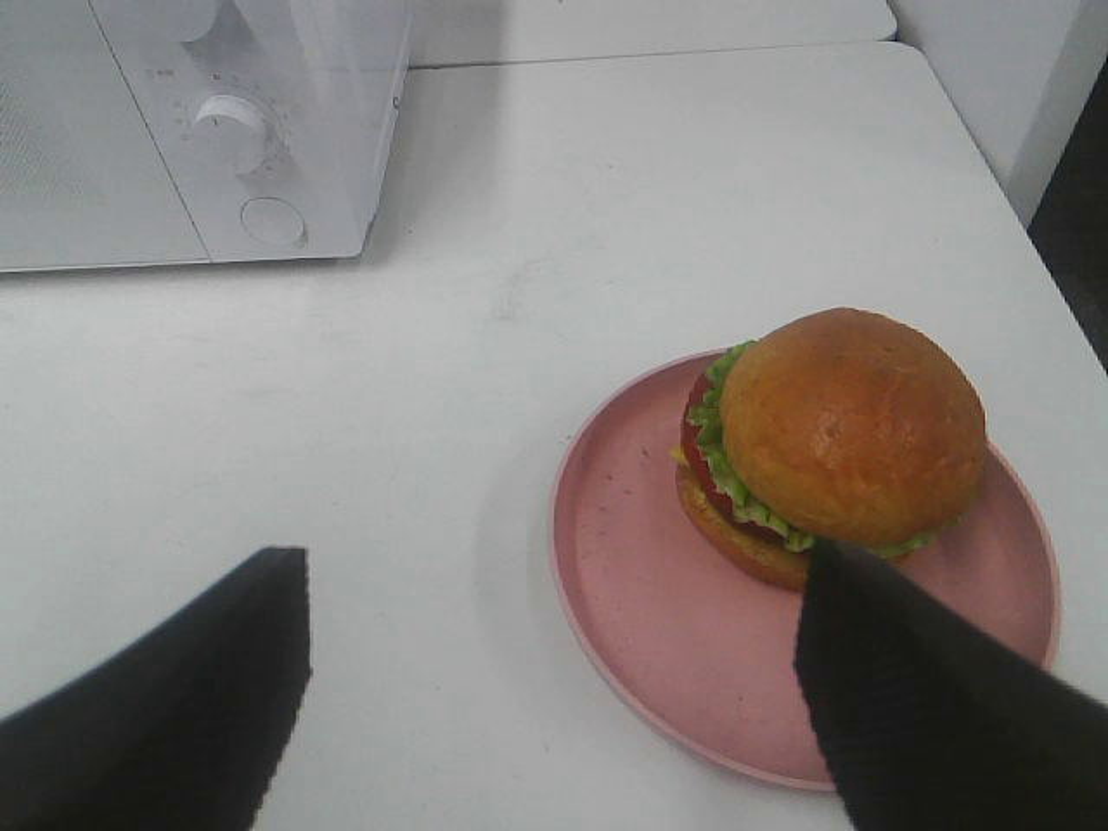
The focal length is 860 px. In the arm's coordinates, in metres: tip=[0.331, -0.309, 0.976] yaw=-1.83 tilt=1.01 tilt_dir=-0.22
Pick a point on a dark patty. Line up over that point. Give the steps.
Dark patty: at (840, 442)
Where the gripper would land: below the image
Gap right in the image ≈ 0.101 m
Gap up in the image ≈ 0.124 m
Image right, in the arm's axes = (cos(yaw), sin(yaw)) = (cos(-1.83), sin(-1.83)) = (-0.256, -0.967)
Image up, in the arm's axes = (-sin(yaw), cos(yaw)) = (0.967, -0.256)
Move = gap right · image right + gap up · image up = 0.101 · (-0.256, -0.967) + 0.124 · (0.967, -0.256) = (0.094, -0.129) m
New position = tip + move = (0.331, -0.309) + (0.094, -0.129) = (0.425, -0.438) m
Distance to move = √(0.094² + (-0.129)²) = 0.160 m
Lined up to begin with (within 0.02 m)? 0.160 ≥ 0.02, so no
